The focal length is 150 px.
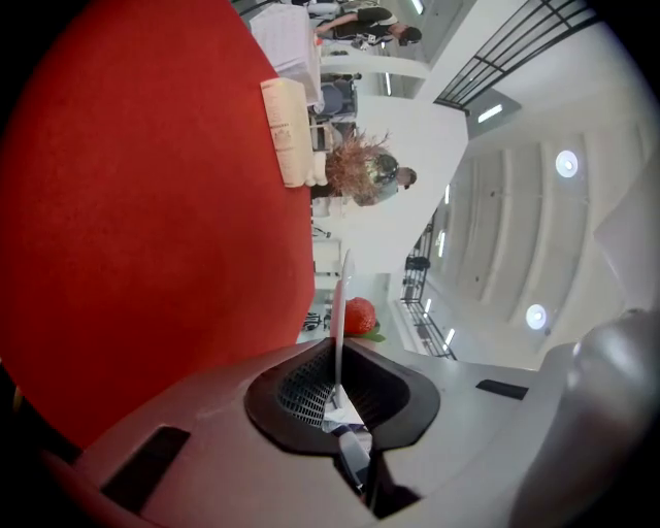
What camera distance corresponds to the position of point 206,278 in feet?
0.450

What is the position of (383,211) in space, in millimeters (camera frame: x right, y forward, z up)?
(977, 2968, 1014)

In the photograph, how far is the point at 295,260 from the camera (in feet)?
1.432

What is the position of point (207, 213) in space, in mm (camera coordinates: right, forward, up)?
(-132, 134, 51)

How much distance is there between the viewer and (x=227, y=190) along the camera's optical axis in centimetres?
15.9

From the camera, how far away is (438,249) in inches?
217.50

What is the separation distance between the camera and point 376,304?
18.331ft

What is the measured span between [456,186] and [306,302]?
782.8 cm

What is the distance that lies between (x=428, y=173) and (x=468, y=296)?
459.7cm

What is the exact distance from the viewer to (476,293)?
426.4 centimetres

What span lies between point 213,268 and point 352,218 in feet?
9.872

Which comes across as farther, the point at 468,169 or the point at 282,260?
the point at 468,169

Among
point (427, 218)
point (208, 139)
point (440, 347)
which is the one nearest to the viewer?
point (208, 139)

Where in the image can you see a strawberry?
(359, 317)

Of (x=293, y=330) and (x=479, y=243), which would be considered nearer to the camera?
(x=293, y=330)

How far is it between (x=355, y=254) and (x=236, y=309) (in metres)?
3.154

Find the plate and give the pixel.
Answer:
(338,298)

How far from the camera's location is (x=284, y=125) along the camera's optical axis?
0.739 ft

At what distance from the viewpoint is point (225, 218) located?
0.162 metres
